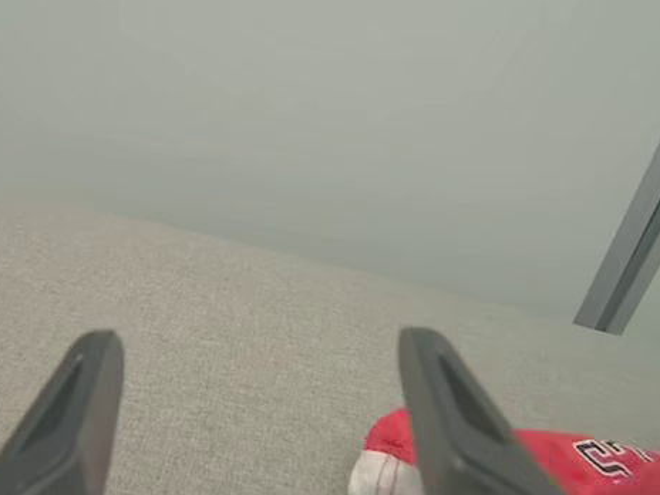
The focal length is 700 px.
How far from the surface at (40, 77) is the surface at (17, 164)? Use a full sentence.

The vector from the surface at (17, 164) to the surface at (40, 77) has a length of 10cm.

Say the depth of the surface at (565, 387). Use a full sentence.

The depth of the surface at (565, 387) is 40cm.

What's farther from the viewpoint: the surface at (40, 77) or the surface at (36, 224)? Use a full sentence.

Between the surface at (40, 77) and the surface at (36, 224), the object deeper in the scene is the surface at (40, 77).

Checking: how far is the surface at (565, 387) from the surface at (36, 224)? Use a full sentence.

The direct distance between the surface at (565, 387) and the surface at (36, 224) works out to 35cm.

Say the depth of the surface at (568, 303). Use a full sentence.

As far as I can tell, the surface at (568, 303) is 81cm from the camera.

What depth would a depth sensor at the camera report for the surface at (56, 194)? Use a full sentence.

From the viewpoint of this photo, the surface at (56, 194) is 77cm away.

